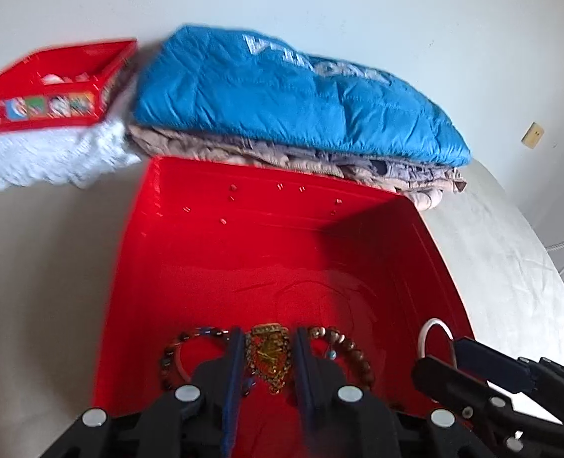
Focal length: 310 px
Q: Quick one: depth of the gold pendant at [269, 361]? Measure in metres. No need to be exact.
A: 0.12 metres
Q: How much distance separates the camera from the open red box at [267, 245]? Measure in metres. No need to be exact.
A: 0.29 metres
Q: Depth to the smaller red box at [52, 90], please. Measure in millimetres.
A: 273 millimetres
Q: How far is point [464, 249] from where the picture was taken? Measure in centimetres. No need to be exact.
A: 39 centimetres
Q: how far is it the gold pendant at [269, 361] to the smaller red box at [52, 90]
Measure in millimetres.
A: 396 millimetres
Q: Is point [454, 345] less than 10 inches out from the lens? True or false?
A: true
